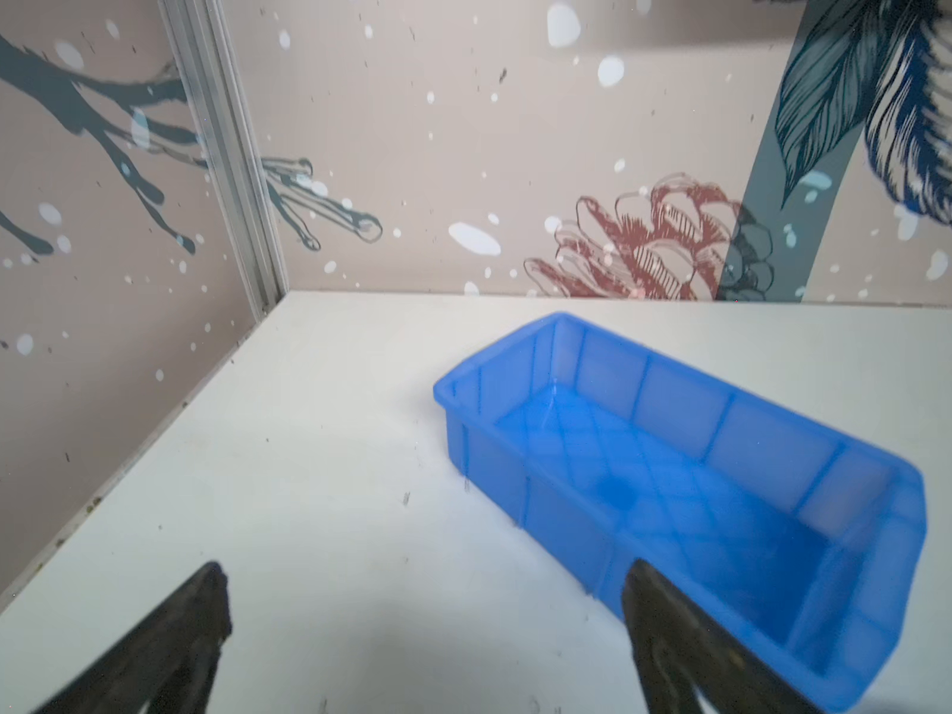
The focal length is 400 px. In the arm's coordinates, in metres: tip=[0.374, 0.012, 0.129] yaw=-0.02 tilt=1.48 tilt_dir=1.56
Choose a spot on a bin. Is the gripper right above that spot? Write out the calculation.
Bin: at (657, 397)
Spot straight below the gripper: below the picture
Gap right in the picture ≈ 0.153 m
Gap up in the picture ≈ 0.153 m
Picture right, in the arm's axes = (cos(yaw), sin(yaw)) = (cos(-0.02), sin(-0.02)) = (1.000, -0.020)
Picture up, in the arm's axes = (-sin(yaw), cos(yaw)) = (0.020, 1.000)
Move = gap right · picture right + gap up · picture up = 0.153 · (1.000, -0.020) + 0.153 · (0.020, 1.000) = (0.156, 0.150) m
Target = tip + move = (0.374, 0.012) + (0.156, 0.150) = (0.530, 0.162) m
Length of the move = √(0.156² + 0.150²) = 0.216 m
Lined up (within 0.02 m)? 0.216 ≥ 0.02, so no
